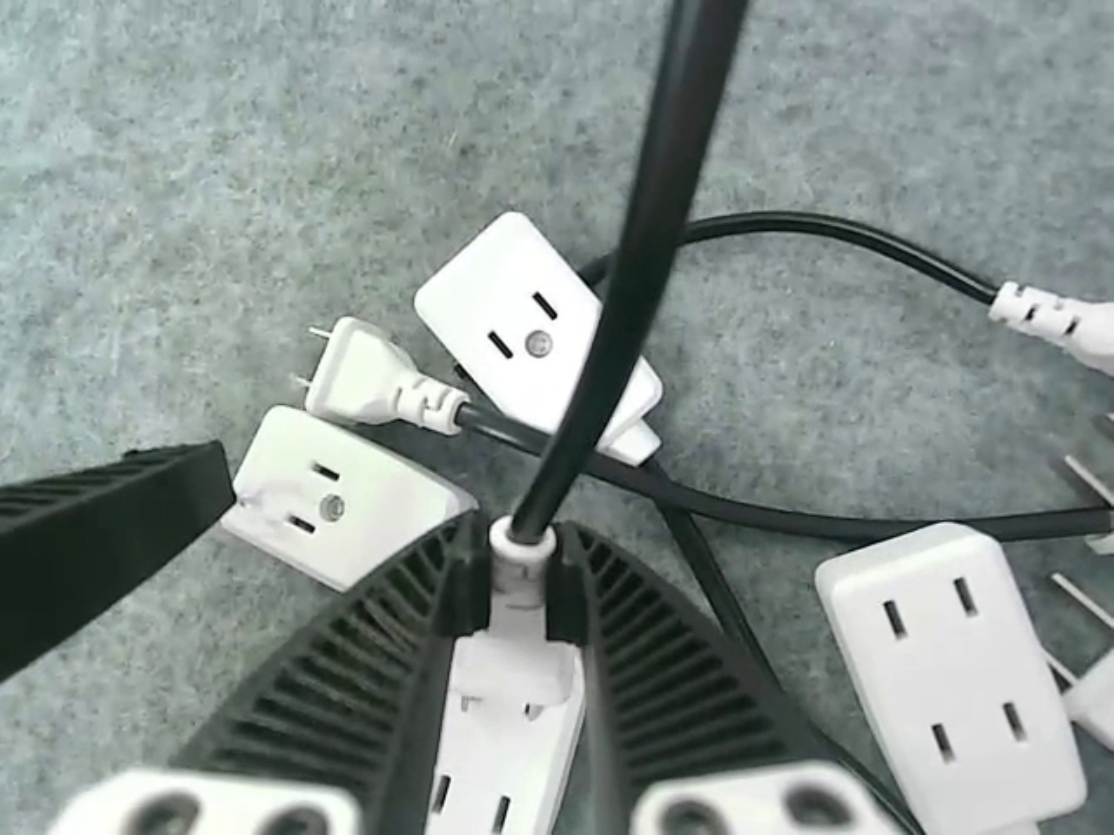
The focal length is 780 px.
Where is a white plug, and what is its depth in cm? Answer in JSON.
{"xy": [517, 543], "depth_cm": 12.1}
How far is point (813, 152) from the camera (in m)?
0.180
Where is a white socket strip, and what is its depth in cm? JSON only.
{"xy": [503, 731], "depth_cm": 14.9}
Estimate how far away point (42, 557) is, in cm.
9.4
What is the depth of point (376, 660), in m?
0.095
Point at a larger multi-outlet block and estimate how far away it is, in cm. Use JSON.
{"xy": [958, 672], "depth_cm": 13.3}
